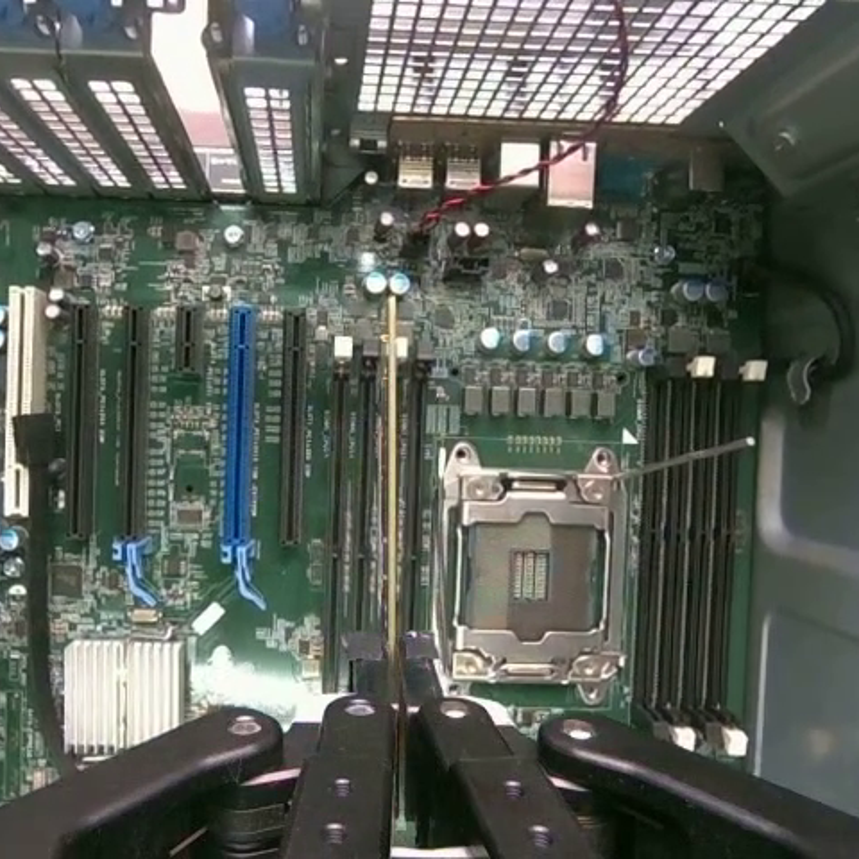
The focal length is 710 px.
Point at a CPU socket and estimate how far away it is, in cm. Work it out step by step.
Location: (532, 564)
Opposite edges: (528, 682), (534, 471)
Span in pixels = sqrt((534 - 528)^2 + (682 - 471)^2) = 211 px
Actual span: about 8.3 cm
Distance = focal length * actual span / span in pixels = 710 * 8.3 / 211 = 27.9 cm
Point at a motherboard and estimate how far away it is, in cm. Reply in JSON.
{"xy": [204, 348], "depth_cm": 27.5}
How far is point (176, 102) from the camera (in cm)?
19.3
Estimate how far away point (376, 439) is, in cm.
27.7
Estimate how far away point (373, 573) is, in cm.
27.7
